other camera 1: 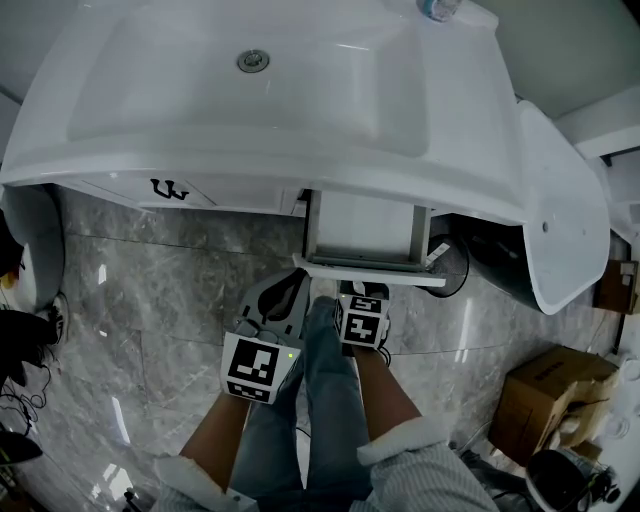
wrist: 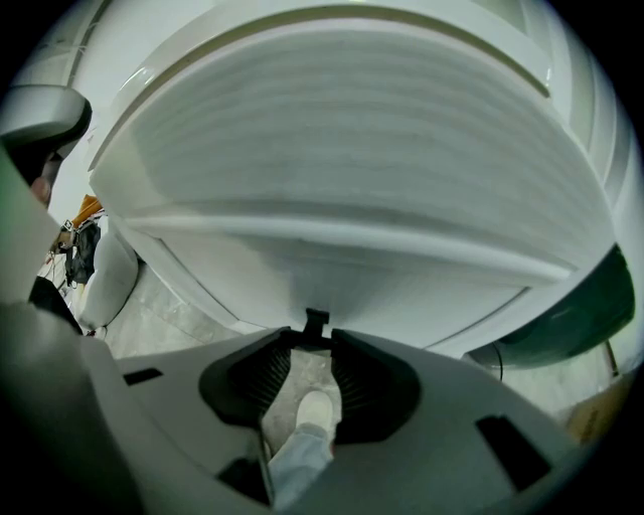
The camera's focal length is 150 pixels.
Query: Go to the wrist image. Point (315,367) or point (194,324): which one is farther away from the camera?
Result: point (194,324)
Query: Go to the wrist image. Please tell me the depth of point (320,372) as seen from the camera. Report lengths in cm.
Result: 48.1
